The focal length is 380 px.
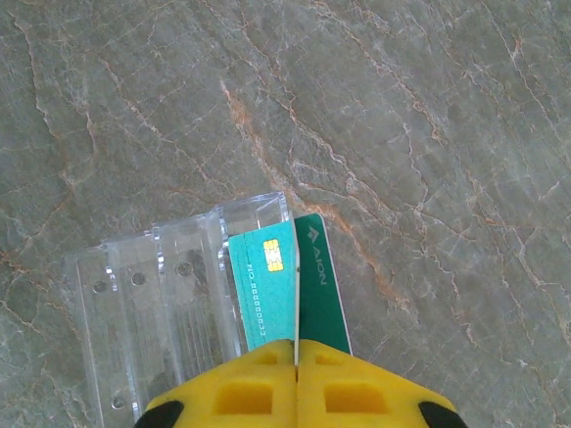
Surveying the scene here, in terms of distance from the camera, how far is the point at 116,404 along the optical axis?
0.204 m

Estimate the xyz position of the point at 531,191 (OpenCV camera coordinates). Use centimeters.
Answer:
(17.3, -1.6, 26.1)

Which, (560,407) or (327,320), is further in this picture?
(560,407)

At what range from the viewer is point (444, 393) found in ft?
0.769

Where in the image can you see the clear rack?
(149, 307)

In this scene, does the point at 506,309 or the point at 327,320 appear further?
the point at 506,309

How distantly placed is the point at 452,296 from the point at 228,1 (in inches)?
9.28

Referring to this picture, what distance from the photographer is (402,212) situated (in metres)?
0.244

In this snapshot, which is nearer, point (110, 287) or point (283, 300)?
point (283, 300)

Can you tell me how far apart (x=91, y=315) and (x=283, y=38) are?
19.9 cm

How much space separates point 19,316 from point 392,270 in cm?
20.9

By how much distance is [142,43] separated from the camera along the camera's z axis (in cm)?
22.9

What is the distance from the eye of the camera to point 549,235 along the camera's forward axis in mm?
260

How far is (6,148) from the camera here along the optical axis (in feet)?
0.692

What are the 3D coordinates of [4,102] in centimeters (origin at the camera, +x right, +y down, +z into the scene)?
(-15.4, -6.1, 21.4)

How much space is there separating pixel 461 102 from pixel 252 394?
25.4 cm

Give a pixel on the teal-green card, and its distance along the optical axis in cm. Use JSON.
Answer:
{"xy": [261, 287], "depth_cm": 13.1}

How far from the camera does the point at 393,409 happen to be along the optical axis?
62 mm

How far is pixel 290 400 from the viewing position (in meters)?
0.065
